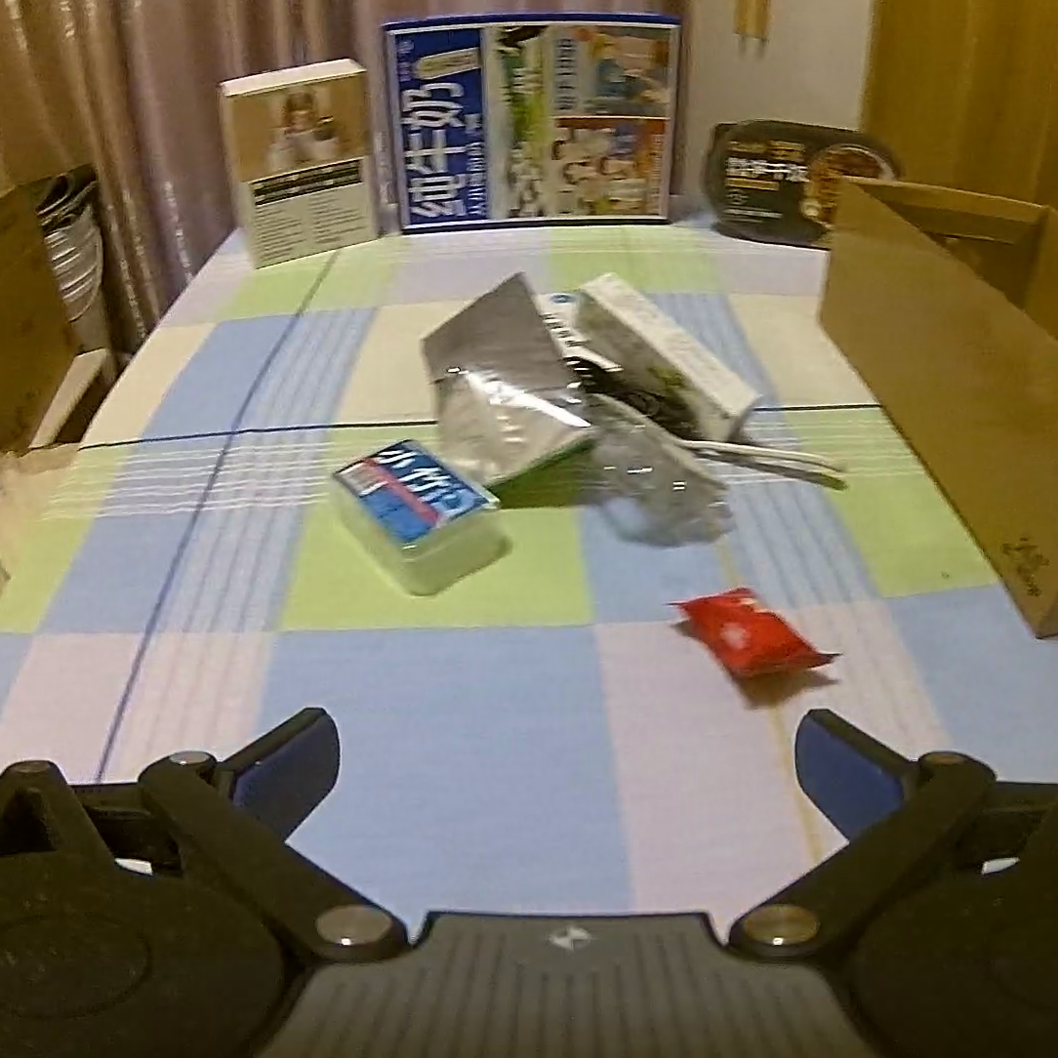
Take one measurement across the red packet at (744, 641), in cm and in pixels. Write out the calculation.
Actual span ≈ 3.1 cm
Edges: (725, 668), (770, 609)
Span in pixels = √((770 − 725)² + (668 − 609)²) = 74 px
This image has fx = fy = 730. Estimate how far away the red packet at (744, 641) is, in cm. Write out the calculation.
Distance = focal length × actual span / span in pixels = 730 × 3.1 / 74 = 30.6 cm
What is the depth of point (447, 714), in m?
0.29
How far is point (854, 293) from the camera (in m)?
0.48
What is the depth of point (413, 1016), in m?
0.05
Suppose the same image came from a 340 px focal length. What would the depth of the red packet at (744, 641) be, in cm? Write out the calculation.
Distance = focal length × actual span / span in pixels = 340 × 3.1 / 74 = 14.2 cm
